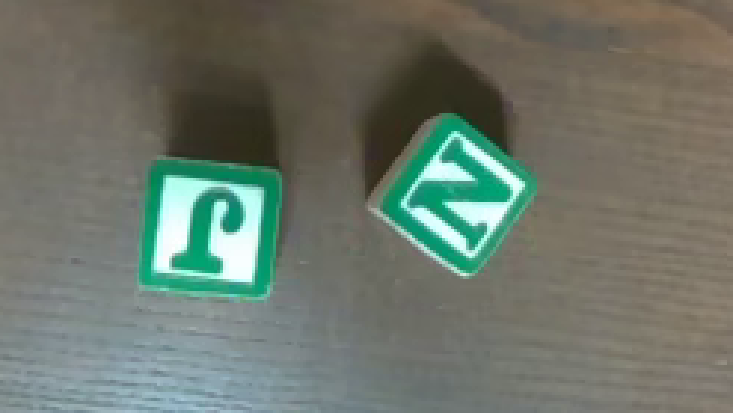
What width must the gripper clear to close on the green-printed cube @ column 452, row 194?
Roughly 3.0cm

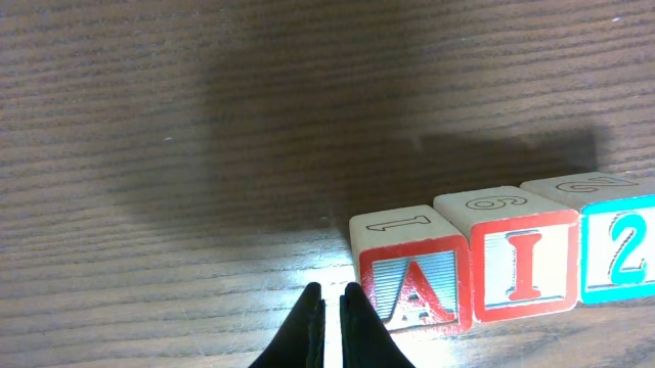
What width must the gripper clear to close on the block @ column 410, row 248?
Roughly 3.0cm

